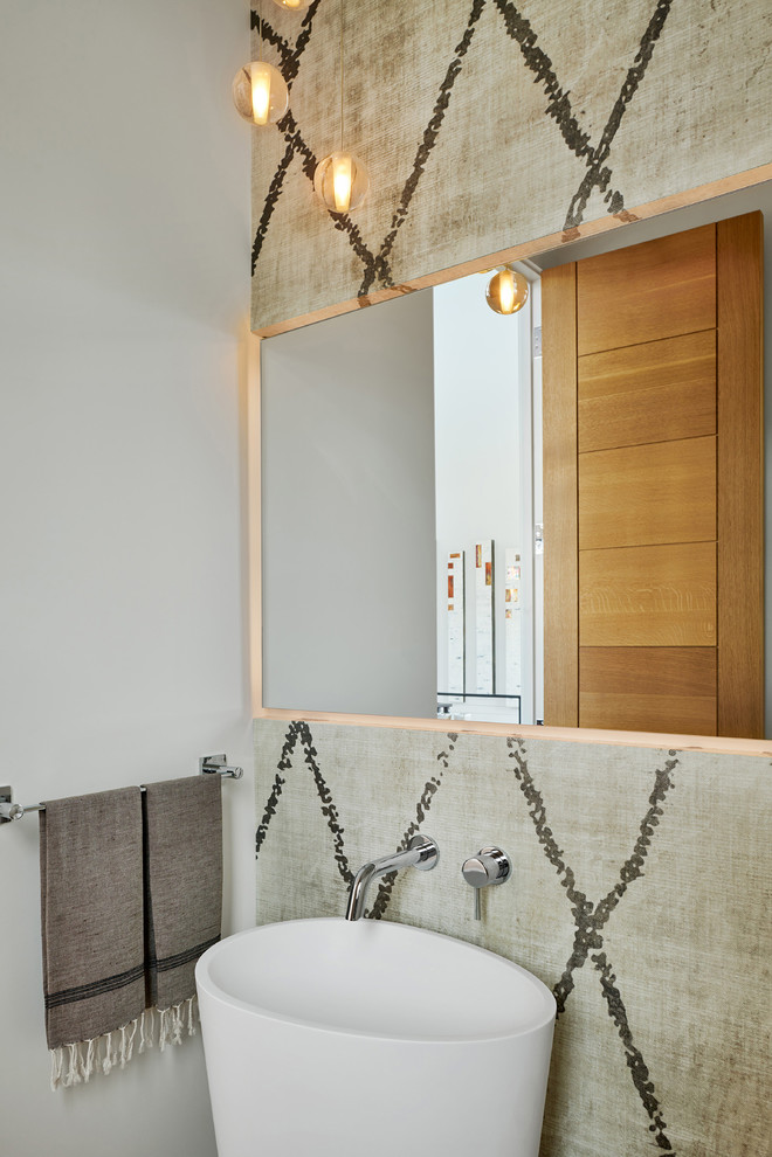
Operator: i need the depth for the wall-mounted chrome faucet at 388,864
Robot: about 5 feet
